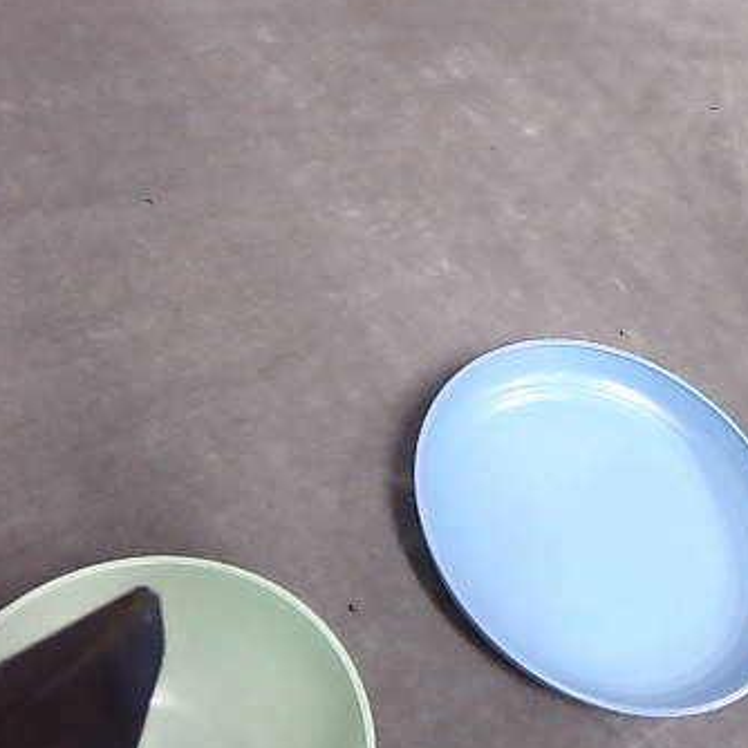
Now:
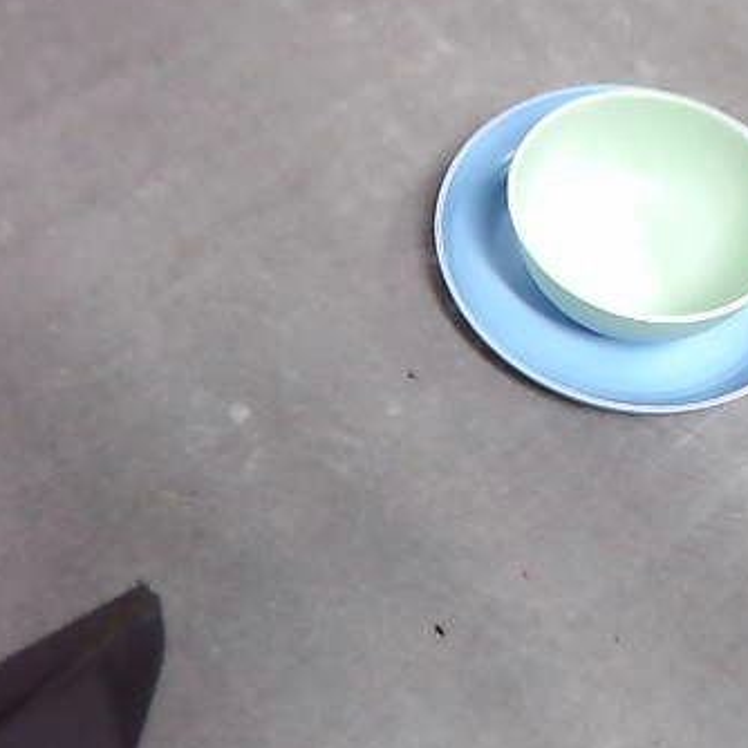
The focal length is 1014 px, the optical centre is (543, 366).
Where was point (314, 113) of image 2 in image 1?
[302, 297]
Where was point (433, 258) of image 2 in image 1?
[404, 482]
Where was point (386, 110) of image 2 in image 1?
[376, 313]
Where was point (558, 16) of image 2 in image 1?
[559, 267]
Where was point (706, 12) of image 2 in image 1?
[695, 300]
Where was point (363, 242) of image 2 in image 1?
[327, 446]
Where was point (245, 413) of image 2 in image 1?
hidden
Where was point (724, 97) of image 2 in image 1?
[704, 385]
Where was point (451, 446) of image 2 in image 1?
[381, 704]
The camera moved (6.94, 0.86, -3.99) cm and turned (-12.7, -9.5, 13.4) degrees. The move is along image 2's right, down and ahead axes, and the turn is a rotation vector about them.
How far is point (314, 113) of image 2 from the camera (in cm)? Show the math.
Same point in image 1: (302, 297)
Lens distortion: small
Corrected for the turn = (302, 297) rotated by (12.7, 9.5, -13.4) degrees = (432, 110)
Shift in x = 432 - 314 = 118 px
Pixels from centre = 432 - 543 = -111 px
Depth = (focal length * move right - pixels from centre * move ahead) / shift = (1014 * 6.94 - (-111) * (-3.99)) / 118 = (7037.16 - 442.89) / 118 = 6594.27 / 118 = 55.9 cm
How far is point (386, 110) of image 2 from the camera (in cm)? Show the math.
Same point in image 1: (376, 313)
Lens distortion: small
Corrected for the turn = (376, 313) rotated by (12.7, 9.5, -13.4) degrees = (508, 107)
Shift in x = 508 - 386 = 122 px
Pixels from centre = 508 - 543 = -35 px
Depth = (focal length * move right - pixels from centre * move ahead) / shift = (1014 * 6.94 - (-35) * (-3.99)) / 122 = (7037.16 - 139.65) / 122 = 6897.51 / 122 = 56.5 cm
